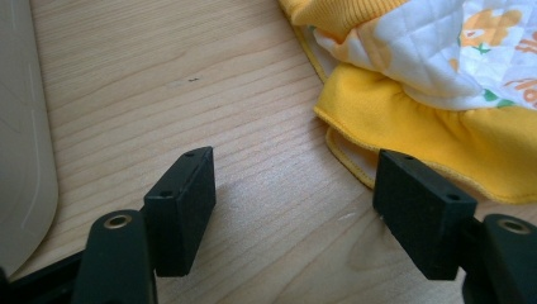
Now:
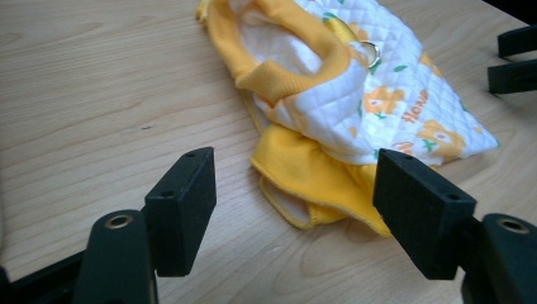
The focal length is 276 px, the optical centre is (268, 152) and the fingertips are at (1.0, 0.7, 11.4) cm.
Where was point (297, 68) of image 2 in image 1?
out of view
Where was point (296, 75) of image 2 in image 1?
out of view
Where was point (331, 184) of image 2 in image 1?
[418, 137]
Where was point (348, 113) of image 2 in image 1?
[448, 40]
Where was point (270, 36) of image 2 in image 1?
out of view
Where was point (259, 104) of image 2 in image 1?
[321, 42]
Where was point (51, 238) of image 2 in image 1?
[104, 199]
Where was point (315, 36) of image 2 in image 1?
out of view
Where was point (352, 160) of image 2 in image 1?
[451, 104]
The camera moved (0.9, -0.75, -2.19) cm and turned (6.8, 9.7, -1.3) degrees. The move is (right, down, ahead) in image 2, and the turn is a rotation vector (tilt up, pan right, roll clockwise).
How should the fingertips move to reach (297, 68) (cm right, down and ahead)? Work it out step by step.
Match in image 1: out of view, so can't triangulate
Estimated depth ~ 16.7 cm
Right of the camera = (x - centre x) * depth / focal length = (297 - 268) * 16.7 / 276 = 1.8 cm
Down from the camera = (y - centre y) * depth / focal length = (68 - 152) * 16.7 / 276 = -5.1 cm
Offset = (right, down, depth) - fingertips = (1.8, -5.1, 16.7) - (1.0, 0.7, 11.4) = (0.8, -5.8, 5.3) cm
Would the fingertips close on that exact spot? no
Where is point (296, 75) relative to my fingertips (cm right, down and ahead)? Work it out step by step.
Match in image 1: out of view, so can't triangulate
Estimated depth ~ 13.4 cm
Right of the camera = (x - centre x) * depth / focal length = (296 - 268) * 13.4 / 276 = 1.4 cm
Down from the camera = (y - centre y) * depth / focal length = (75 - 152) * 13.4 / 276 = -3.7 cm
Offset = (right, down, depth) - fingertips = (1.4, -3.7, 13.4) - (1.0, 0.7, 11.4) = (0.4, -4.4, 2.0) cm
Would the fingertips close on that exact spot? no
